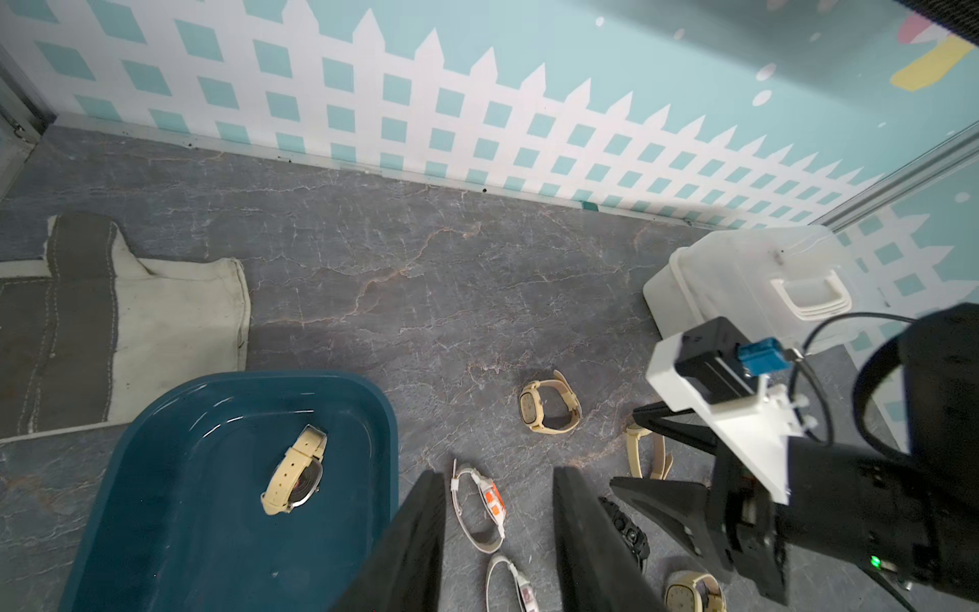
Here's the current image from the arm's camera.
In the left-right direction, the glove at (132, 317) is displaced from the claw by 30.1 cm left.
The glove at (132, 317) lies ahead of the gripper tips, along the gripper axis, by 18.4 cm.
